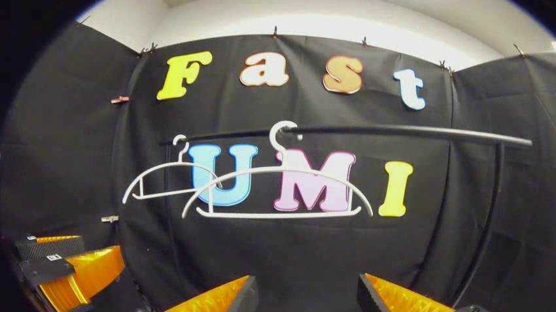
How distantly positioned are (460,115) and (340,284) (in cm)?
126.7

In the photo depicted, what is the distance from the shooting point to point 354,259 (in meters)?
0.845

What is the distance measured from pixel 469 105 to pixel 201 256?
1.680 meters

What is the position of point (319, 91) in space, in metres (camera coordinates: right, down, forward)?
(0.173, -0.332, 0.877)

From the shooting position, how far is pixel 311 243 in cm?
85.0

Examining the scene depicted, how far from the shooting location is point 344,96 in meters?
0.873

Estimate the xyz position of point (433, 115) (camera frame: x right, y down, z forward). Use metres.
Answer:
(0.790, -0.282, 0.860)

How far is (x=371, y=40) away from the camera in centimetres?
91.2

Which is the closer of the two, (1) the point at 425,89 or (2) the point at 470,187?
(2) the point at 470,187

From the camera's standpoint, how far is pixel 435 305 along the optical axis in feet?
0.193

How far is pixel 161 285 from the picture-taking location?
2.711ft

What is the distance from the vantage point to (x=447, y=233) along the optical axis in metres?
0.785

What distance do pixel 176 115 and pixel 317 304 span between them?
1290 millimetres

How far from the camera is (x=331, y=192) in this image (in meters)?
0.865

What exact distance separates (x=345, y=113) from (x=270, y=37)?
1.919 feet

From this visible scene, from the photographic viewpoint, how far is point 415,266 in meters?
0.846

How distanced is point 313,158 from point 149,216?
32.29 inches

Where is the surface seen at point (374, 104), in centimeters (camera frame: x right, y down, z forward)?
(43.0, -28.7, 86.8)

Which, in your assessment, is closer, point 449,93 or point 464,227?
point 464,227

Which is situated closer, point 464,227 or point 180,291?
point 464,227

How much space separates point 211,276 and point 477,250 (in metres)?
1.392
